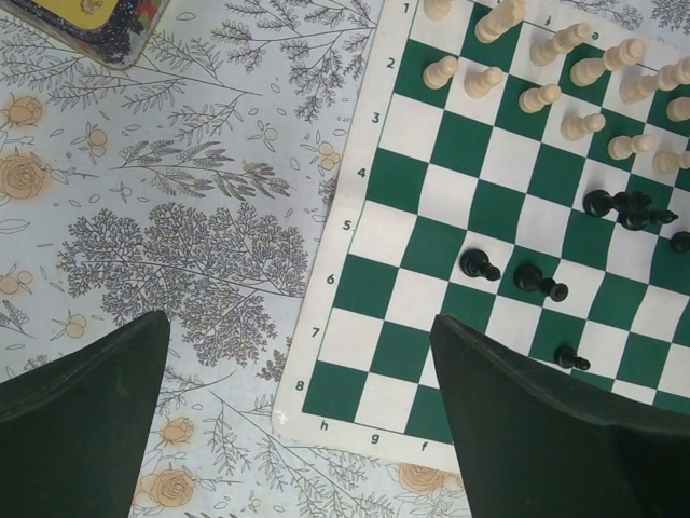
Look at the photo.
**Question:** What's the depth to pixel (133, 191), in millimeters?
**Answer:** About 279 millimeters from the camera.

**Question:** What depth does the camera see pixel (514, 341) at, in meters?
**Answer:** Close to 0.339 meters.

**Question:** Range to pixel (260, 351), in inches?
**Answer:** Around 11.9 inches.

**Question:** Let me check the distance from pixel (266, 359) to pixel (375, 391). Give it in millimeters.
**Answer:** Best guess: 78 millimeters.

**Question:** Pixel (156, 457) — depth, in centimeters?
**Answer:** Roughly 29.2 centimeters.

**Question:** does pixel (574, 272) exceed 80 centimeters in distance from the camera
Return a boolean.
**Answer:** False

